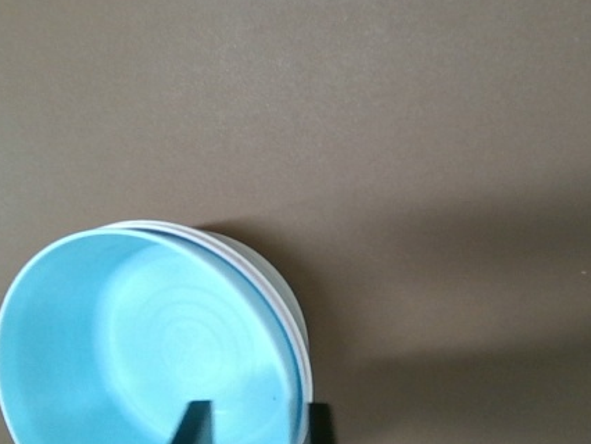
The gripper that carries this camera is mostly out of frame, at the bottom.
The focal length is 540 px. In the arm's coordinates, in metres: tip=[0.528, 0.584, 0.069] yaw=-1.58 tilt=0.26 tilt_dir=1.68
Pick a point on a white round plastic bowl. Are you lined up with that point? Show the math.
White round plastic bowl: at (131, 321)
Spot straight below the gripper: (313, 352)
Error right in the image ≈ -0.077 m
Error up in the image ≈ 0.013 m
Image right, in the arm's axes = (cos(yaw), sin(yaw)) = (cos(-1.58), sin(-1.58)) = (-0.009, -1.000)
Image up, in the arm's axes = (-sin(yaw), cos(yaw)) = (1.000, -0.009)
Move = error right · image right + error up · image up = -0.077 · (-0.009, -1.000) + 0.013 · (1.000, -0.009) = (0.014, 0.077) m
Goal = tip + move = (0.528, 0.584) + (0.014, 0.077) = (0.542, 0.661) m
Distance to move = √(0.014² + 0.077²) = 0.078 m
Lined up (within 0.02 m)? 0.078 ≥ 0.02, so no
